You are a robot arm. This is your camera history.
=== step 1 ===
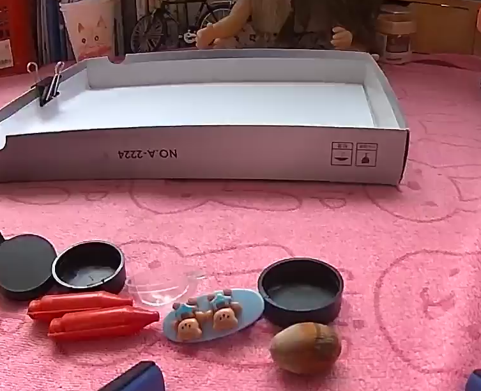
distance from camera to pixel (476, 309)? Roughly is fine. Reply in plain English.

0.17m from the camera.

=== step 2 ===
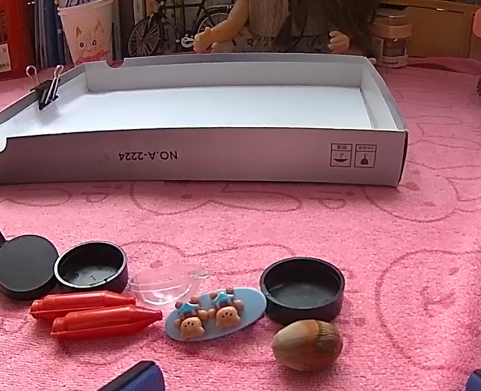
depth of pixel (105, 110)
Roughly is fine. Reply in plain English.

0.43m from the camera.

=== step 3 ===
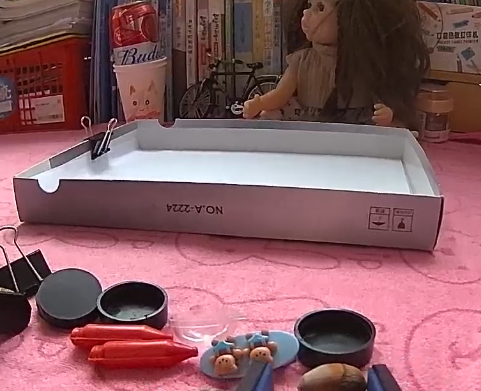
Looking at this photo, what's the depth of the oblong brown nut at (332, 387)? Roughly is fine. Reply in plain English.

The camera is 0.15m from the oblong brown nut at (332, 387).

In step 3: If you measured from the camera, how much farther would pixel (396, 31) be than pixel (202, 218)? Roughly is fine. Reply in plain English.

Close to 0.19m.

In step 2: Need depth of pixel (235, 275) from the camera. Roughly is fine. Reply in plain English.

Maybe 0.21m.

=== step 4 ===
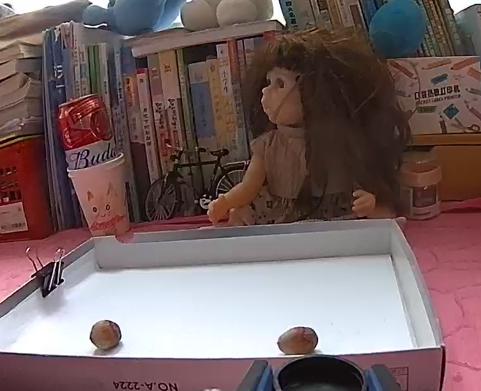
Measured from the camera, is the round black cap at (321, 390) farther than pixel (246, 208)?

No

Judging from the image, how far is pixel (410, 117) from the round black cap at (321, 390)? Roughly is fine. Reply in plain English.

Somewhere around 0.48m.

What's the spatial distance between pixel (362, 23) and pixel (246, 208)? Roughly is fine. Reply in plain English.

Estimated: 0.30m.

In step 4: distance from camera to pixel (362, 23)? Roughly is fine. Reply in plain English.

Around 0.59m.

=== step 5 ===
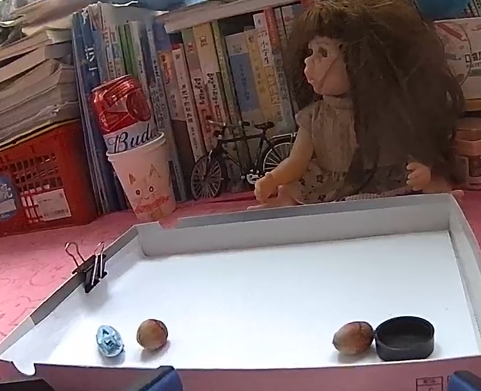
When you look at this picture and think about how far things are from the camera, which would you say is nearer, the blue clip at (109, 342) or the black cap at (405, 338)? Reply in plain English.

Pretty sure it's the black cap.

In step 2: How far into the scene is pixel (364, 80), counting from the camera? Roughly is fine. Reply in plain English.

0.44m or so.

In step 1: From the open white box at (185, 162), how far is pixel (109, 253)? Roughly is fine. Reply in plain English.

It's about 0.09m.

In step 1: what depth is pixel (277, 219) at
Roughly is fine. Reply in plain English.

Roughly 0.25m.

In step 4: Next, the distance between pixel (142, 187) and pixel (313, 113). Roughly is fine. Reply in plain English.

~0.29m

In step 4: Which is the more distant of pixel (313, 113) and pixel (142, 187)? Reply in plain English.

It would be pixel (142, 187).

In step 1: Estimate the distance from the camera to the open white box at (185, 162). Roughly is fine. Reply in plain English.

0.28m from the camera.

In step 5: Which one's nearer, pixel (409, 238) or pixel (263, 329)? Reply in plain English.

Pixel (263, 329), I think.

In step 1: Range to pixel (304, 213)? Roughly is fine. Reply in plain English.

Maybe 0.25m.

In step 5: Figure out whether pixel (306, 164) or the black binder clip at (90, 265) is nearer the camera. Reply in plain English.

Pretty sure it's the black binder clip at (90, 265).

